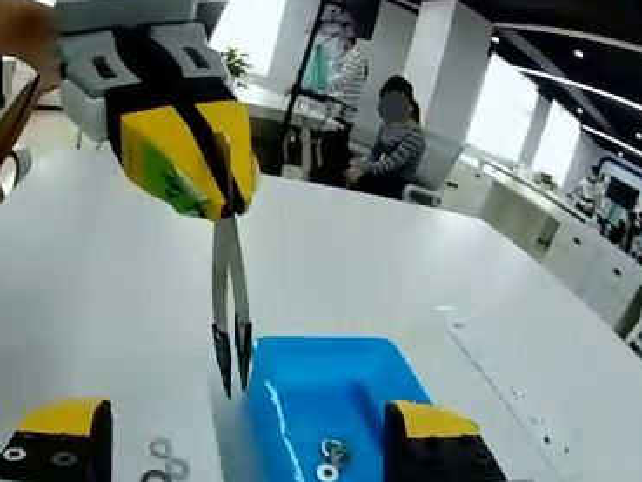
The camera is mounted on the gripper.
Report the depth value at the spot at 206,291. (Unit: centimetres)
35.8 centimetres, roughly.
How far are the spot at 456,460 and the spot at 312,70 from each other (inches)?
78.8 inches or so.
